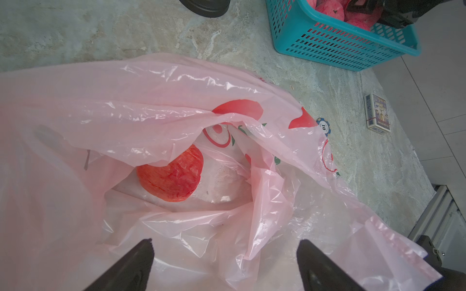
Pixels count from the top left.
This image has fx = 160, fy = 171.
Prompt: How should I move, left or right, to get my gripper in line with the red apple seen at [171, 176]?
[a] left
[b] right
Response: a

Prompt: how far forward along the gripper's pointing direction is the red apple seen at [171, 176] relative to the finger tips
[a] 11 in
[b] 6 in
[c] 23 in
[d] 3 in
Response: d

